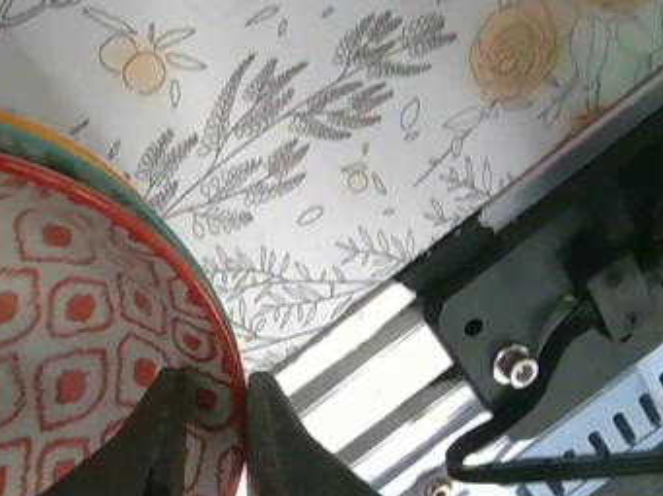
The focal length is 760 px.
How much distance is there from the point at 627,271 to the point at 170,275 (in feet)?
0.520

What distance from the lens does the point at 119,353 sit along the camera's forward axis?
15.1 cm

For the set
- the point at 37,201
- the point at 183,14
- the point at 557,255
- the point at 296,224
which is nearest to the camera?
the point at 37,201

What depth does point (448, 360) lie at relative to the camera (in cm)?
25.3

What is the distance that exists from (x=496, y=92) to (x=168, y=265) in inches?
4.83

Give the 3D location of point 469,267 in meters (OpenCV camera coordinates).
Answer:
(0.041, 0.006, 0.237)

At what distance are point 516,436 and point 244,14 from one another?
0.163 m

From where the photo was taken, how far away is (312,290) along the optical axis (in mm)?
226

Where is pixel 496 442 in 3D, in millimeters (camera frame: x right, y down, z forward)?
(56, 66, 263)

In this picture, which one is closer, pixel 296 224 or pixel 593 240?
pixel 296 224

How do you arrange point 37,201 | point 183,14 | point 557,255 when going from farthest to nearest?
point 557,255 → point 183,14 → point 37,201

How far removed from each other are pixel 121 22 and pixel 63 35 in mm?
15

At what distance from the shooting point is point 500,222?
24.1cm

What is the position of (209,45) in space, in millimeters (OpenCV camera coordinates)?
(-31, -51, 192)

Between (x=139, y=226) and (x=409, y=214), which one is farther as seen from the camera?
(x=409, y=214)

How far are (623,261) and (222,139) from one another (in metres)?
0.129

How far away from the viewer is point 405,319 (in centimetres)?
24.2

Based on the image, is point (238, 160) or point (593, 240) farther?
point (593, 240)

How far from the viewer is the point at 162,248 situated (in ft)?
0.461

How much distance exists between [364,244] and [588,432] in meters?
0.121

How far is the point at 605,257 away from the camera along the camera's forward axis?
0.245m

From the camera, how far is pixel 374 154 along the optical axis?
21.8cm

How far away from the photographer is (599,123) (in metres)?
0.240
